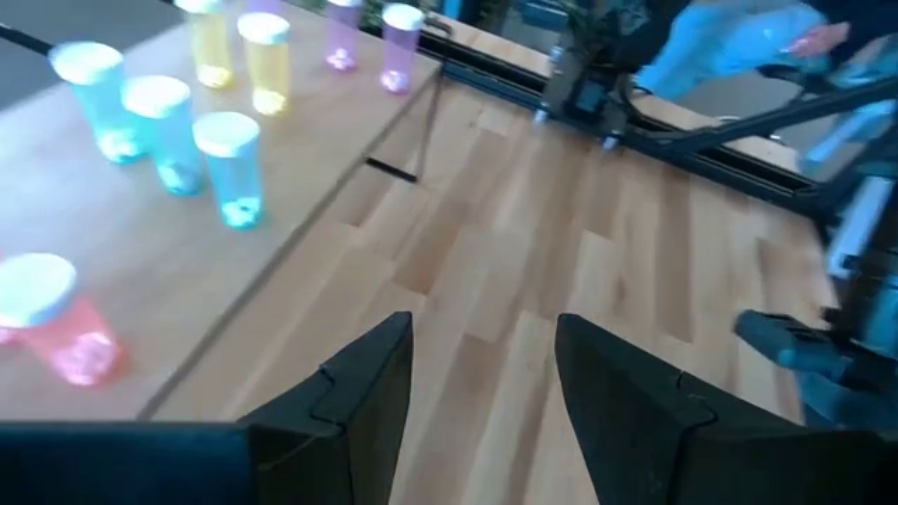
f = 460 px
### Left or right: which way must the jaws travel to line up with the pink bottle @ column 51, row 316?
Left, no doubt.

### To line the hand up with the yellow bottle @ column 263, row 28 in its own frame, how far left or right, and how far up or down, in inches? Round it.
It's 5 in to the left and 4 in up in the gripper's frame.

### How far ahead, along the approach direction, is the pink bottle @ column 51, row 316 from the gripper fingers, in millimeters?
37 mm or so.

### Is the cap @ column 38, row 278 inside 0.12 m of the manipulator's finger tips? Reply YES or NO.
NO

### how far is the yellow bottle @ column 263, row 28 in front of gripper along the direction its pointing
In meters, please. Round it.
About 0.21 m along the axis.

